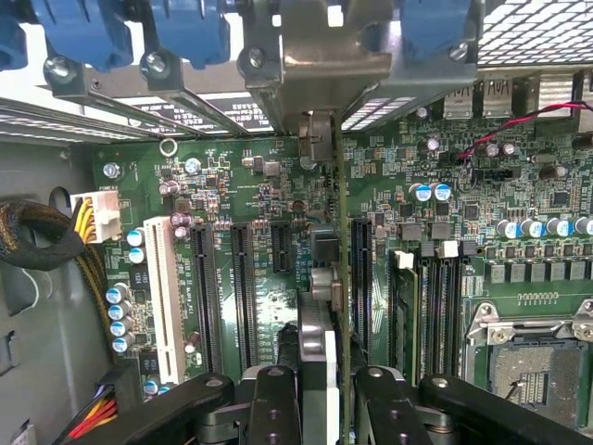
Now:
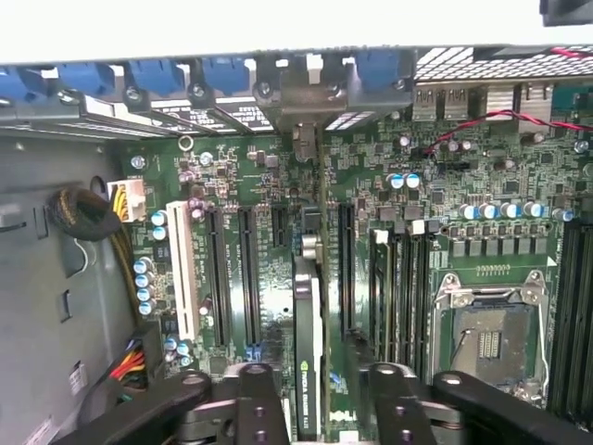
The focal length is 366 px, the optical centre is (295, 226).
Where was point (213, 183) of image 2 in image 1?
[201, 195]
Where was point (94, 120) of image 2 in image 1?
[17, 112]
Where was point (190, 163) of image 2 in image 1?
[174, 171]
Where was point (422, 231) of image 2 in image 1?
[455, 254]
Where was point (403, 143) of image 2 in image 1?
[431, 146]
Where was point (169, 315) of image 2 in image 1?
[149, 352]
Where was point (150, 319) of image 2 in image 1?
[127, 356]
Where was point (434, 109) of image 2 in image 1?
[470, 105]
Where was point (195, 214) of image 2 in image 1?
[178, 233]
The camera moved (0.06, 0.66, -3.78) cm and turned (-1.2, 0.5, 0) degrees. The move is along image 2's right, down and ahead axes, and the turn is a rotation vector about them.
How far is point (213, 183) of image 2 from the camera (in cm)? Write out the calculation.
Match in image 1: (201, 195)
Lens distortion: small
With the camera's turn undone = (201, 195) rotated by (1.2, -0.5, 0) degrees = (197, 187)
Disparity in x = 197 - 213 = -16 px
Pixels from centre = 197 - 295 = -98 px
Depth = (focal length · move right - pixels from centre · move ahead) / disparity = (366 · 0.06 - (-98) · (-3.78)) / (-16) = (21.96 - 370.44) / (-16) = -348.48 / (-16) = 21.8 cm
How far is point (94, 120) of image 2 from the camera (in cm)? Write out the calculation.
Match in image 1: (17, 112)
Lens distortion: small
With the camera's turn undone = (17, 112) rotated by (1.2, -0.5, 0) degrees = (10, 103)
Disparity in x = 10 - 94 = -84 px
Pixels from centre = 10 - 295 = -285 px
Depth = (focal length · move right - pixels from centre · move ahead) / disparity = (366 · 0.06 - (-285) · (-3.78)) / (-84) = (21.96 - 1077.3) / (-84) = -1055.34 / (-84) = 12.6 cm
